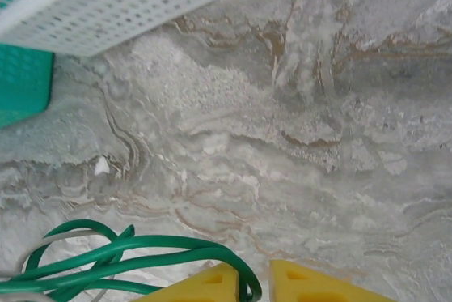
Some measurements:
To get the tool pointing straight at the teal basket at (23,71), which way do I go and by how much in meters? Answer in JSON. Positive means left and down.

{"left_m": 0.247, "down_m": -0.012}

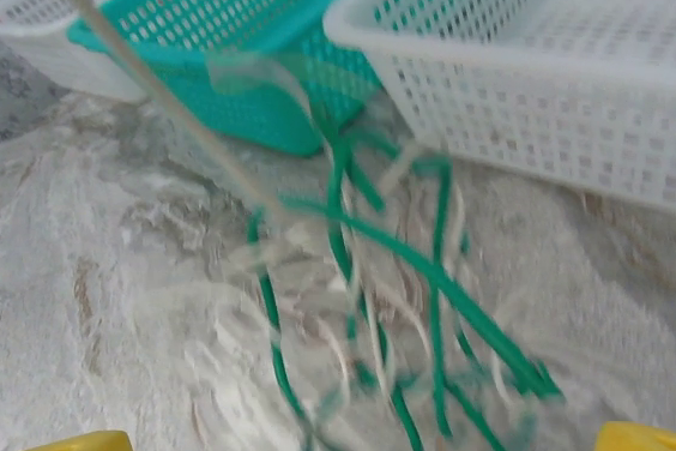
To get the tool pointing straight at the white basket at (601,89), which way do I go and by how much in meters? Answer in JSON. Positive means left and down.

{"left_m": -0.100, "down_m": -0.059}

